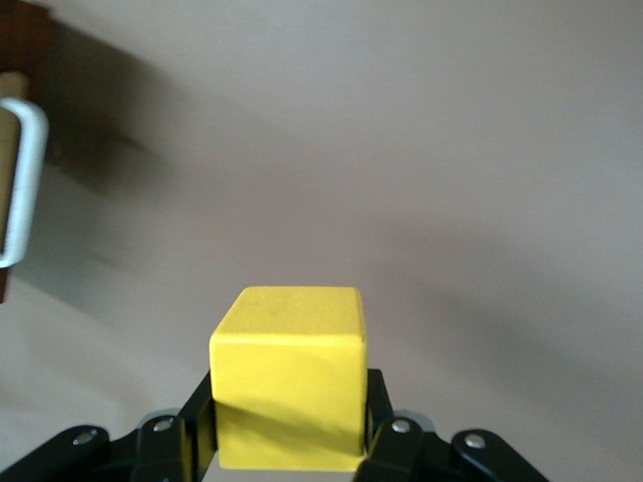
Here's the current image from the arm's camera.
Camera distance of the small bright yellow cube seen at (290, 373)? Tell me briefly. 122mm.
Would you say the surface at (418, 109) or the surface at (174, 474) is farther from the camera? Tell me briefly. The surface at (418, 109) is further.
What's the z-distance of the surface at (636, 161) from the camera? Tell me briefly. The depth is 383mm.
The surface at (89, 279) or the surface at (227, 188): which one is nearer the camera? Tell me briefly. The surface at (227, 188) is closer.
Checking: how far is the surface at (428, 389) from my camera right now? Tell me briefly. Roughly 496mm from the viewpoint.
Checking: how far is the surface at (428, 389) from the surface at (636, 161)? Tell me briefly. It comes to 329mm.
